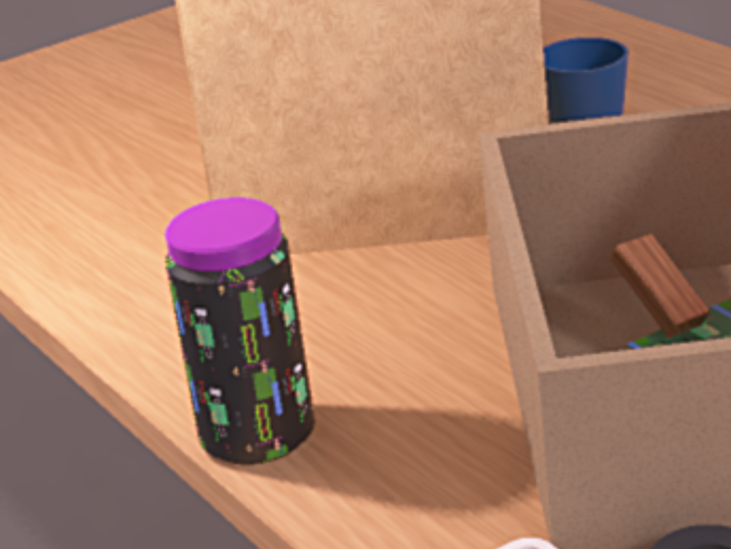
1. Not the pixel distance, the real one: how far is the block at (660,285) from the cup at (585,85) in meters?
0.3 m
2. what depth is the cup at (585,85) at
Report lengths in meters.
1.3 m
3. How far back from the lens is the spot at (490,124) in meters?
1.2 m
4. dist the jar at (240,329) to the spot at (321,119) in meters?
0.3 m
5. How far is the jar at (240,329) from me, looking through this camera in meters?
1.0 m
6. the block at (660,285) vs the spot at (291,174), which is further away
the spot at (291,174)
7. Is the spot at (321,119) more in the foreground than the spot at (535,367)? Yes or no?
no
